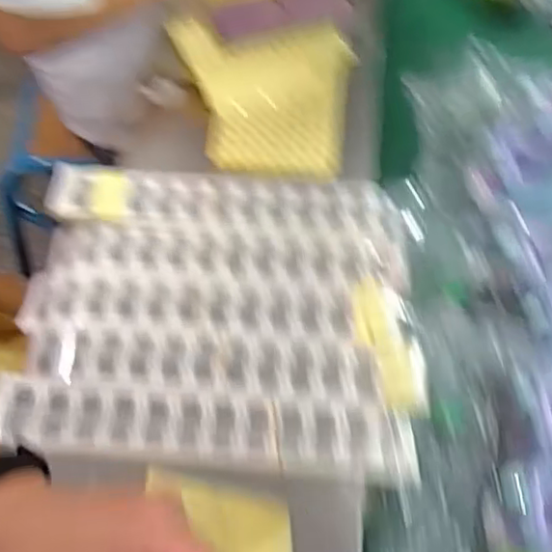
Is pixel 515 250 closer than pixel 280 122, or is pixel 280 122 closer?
pixel 515 250

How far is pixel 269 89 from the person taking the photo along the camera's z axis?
2.134 feet

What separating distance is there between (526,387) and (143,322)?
29.9 centimetres

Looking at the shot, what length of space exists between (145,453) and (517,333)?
11.67 inches

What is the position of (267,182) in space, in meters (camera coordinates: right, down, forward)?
(-0.008, -0.087, 0.592)

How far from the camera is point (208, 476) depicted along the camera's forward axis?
1.484 feet

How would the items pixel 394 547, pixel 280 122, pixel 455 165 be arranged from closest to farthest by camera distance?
1. pixel 394 547
2. pixel 455 165
3. pixel 280 122

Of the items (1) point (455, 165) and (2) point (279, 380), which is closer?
(2) point (279, 380)

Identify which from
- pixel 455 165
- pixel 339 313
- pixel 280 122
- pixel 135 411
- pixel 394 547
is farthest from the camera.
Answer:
pixel 280 122

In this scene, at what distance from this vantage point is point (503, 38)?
0.776 metres

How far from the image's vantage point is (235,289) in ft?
1.753

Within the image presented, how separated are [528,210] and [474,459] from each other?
22.7 cm

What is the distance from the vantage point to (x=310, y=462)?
0.458 meters

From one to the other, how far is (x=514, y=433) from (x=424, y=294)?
130mm

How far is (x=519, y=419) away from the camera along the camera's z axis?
45.7cm

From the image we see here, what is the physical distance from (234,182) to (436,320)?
0.730 feet

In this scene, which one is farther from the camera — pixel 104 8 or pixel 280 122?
pixel 280 122

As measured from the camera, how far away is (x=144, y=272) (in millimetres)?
538

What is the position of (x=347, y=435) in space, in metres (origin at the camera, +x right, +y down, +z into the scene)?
(0.054, 0.120, 0.472)

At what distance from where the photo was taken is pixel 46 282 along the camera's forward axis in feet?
1.784

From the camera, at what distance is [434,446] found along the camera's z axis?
462mm

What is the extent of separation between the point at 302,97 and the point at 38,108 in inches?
41.54

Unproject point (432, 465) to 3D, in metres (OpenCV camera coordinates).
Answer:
(0.113, 0.137, 0.455)
